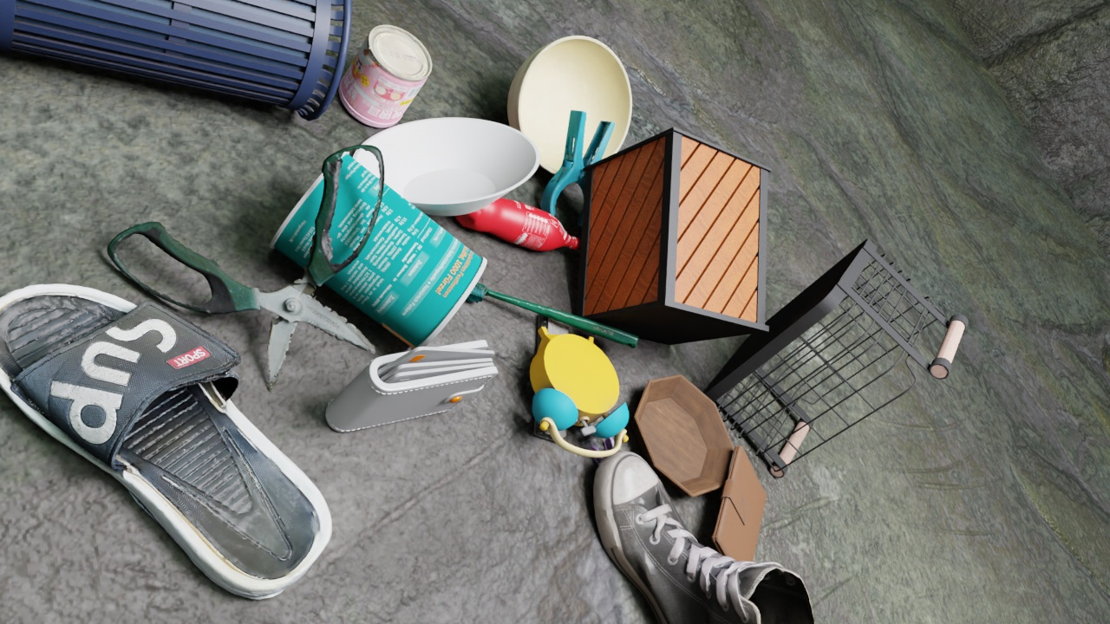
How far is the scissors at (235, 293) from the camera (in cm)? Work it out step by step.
Edges: (108, 257), (381, 156)
Physical size across the view ≈ 21.5 cm
Apparent size = √((381 - 108)² + (257 - 156)²) = 291 px
Focal length ≈ 800 px
Depth = focal length · physical size / apparent size = 800 · 21.5 / 291 = 59.1 cm
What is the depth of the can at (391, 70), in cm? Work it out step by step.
Edges: (412, 33), (359, 121)
Physical size across the view ≈ 9.9 cm
Apparent size = √((412 - 359)² + (121 - 33)²) = 103 px
Depth = focal length · physical size / apparent size = 800 · 9.9 / 103 = 76.9 cm
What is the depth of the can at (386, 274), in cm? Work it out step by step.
Edges: (305, 192), (460, 307)
Physical size across the view ≈ 15.9 cm
Apparent size = √((460 - 305)² + (307 - 192)²) = 193 px
Depth = focal length · physical size / apparent size = 800 · 15.9 / 193 = 65.9 cm
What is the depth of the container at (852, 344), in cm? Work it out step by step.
Edges: (771, 476), (963, 316)
Physical size across the view ≈ 27.0 cm
Apparent size = √((963 - 771)² + (476 - 316)²) = 250 px
Depth = focal length · physical size / apparent size = 800 · 27.0 / 250 = 86.4 cm
